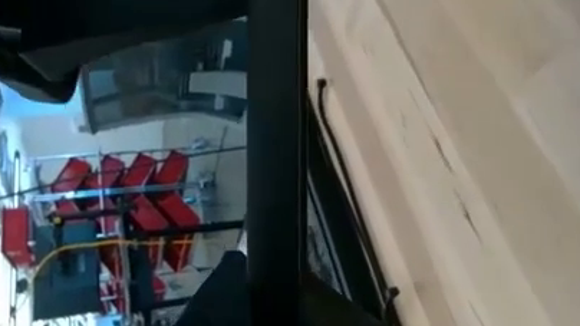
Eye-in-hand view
Operator: Give the 3D distance separating the spot at 457,299 and the spot at 12,177. Use mm. Roughly is fine.
Robot: Around 3618 mm
Operator: How far does the spot at 480,259 sit from the spot at 277,244, in mm? Roughly is fine.
Robot: Around 219 mm
Operator: Tell me how far into the scene the spot at 480,259 sits, measured from the camera. Use mm. Roughly is fine.
Robot: Around 268 mm
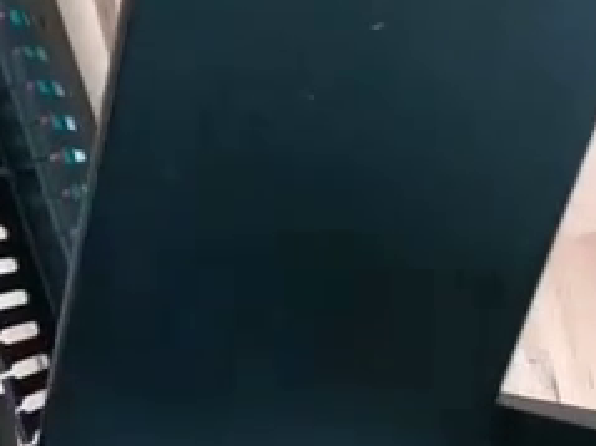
Operator: Give the 3D distance separating the spot at 6,237 and the spot at 160,160. Use mm. Roughly is fine.
Robot: Around 263 mm
Operator: How far does the spot at 495,392 sit from the spot at 220,270, in mm? Roughly is fine.
Robot: Around 37 mm
Operator: Tell me how far into the scene the spot at 6,237 sits, measured from the camera. Use mm. Roughly is fine.
Robot: Around 322 mm
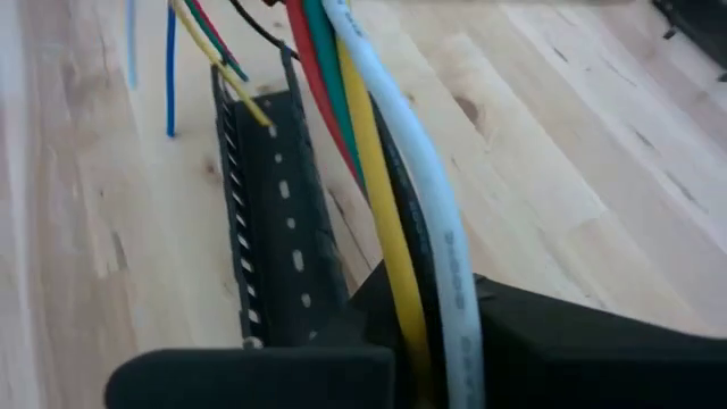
Operator: Give the 3D distance separating the spot at 39,86 and the spot at 194,193. Use mm. Roughly is fine.
Robot: Around 168 mm
Operator: How far does the spot at 702,201 sit from the spot at 412,290, in mm? Roughly is fine.
Robot: Around 265 mm
Operator: Tell me how far into the scene the spot at 214,252 sits, measured from the camera. Use mm. Roughly is fine.
Robot: Around 226 mm
